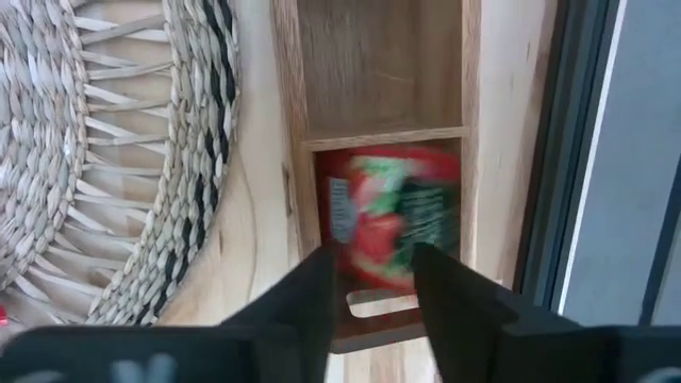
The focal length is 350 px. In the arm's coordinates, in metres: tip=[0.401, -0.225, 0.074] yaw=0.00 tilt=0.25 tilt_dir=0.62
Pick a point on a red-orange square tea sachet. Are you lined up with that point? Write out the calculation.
Red-orange square tea sachet: pixel (394, 217)
Spot straight below the gripper: (374, 251)
Error right in the image ≈ 0.006 m
Error up in the image ≈ 0.011 m
Image right, in the arm's axes = (cos(yaw), sin(yaw)) = (cos(0.00), sin(0.00)) = (1.000, 0.000)
Image up, in the arm's axes = (-sin(yaw), cos(yaw)) = (0.000, 1.000)
Move = error right * image right + error up * image up = 0.006 * (1.000, 0.000) + 0.011 * (0.000, 1.000) = (0.006, 0.011) m
Goal = tip + move = (0.401, -0.225) + (0.006, 0.011) = (0.407, -0.214) m
Distance to move = sqrt(0.006^2 + 0.011^2) = 0.013 m
Lined up (within 0.02 m)? 0.013 < 0.02, so yes
